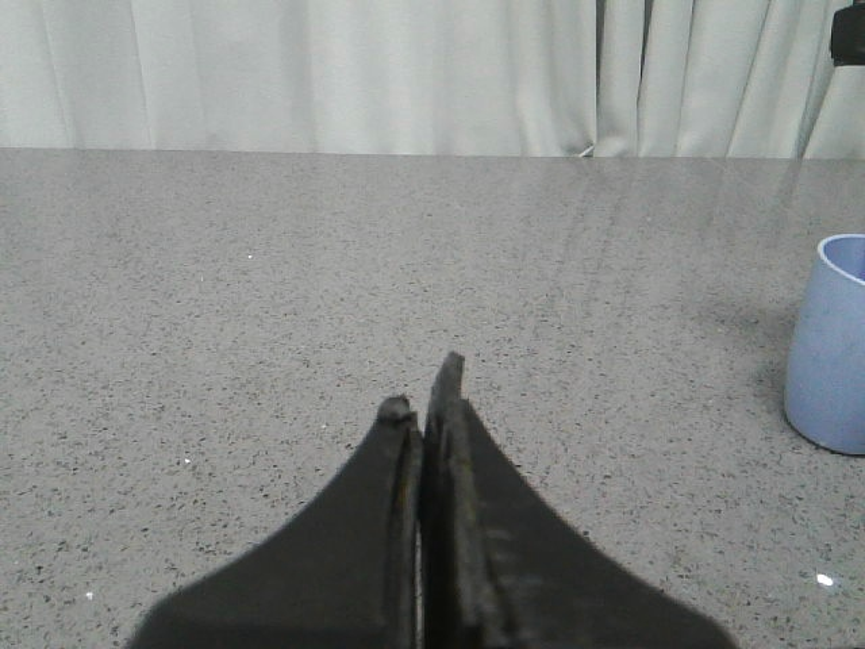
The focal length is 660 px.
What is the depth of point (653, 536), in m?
0.315
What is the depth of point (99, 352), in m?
0.422
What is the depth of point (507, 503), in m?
0.079
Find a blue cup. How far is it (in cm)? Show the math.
Position in the image: (825, 392)
Edges: (824, 239), (824, 446)
Size in the image = 446 - 239 = 207 px
Real size ≈ 11.4 cm
Depth = focal length · real size / size in the image = 660 · 11.4 / 207 = 36.3 cm
